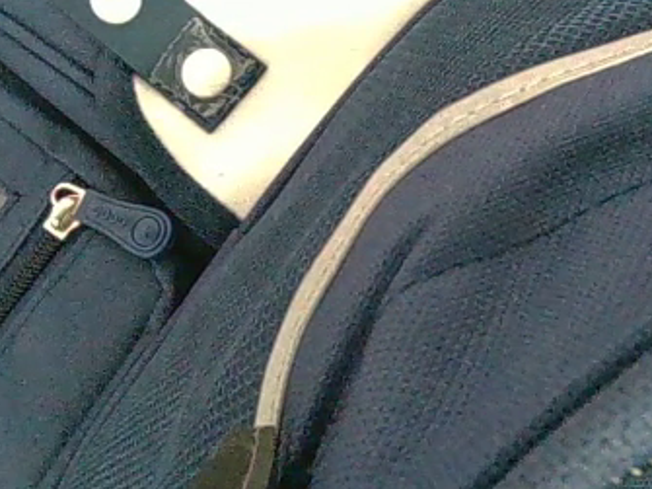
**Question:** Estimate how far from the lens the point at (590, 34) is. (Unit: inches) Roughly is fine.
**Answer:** Roughly 5 inches.

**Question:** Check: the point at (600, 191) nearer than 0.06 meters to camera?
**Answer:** No.

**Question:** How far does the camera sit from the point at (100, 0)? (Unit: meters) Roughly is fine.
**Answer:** Roughly 0.21 meters from the viewpoint.

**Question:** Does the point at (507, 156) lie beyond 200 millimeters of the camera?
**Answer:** No.

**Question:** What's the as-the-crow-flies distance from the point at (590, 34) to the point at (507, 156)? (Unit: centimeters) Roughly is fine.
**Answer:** 4 centimeters or so.

